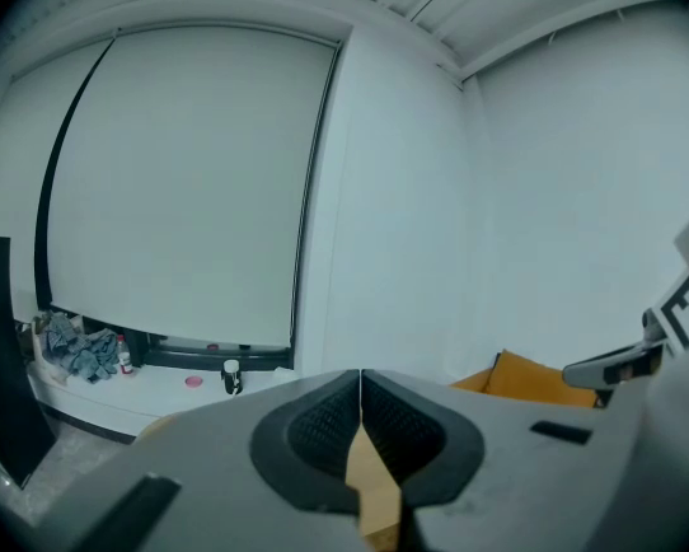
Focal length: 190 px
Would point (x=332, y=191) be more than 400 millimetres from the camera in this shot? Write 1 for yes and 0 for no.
1
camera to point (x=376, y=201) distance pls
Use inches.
About 34.1 inches.
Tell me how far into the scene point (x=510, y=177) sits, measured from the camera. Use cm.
About 87.4 centimetres.
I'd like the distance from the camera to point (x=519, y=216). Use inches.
About 33.4 inches.
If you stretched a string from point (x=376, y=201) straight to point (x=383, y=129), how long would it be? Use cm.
About 42.5 centimetres.
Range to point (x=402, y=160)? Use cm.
About 89.8 centimetres.
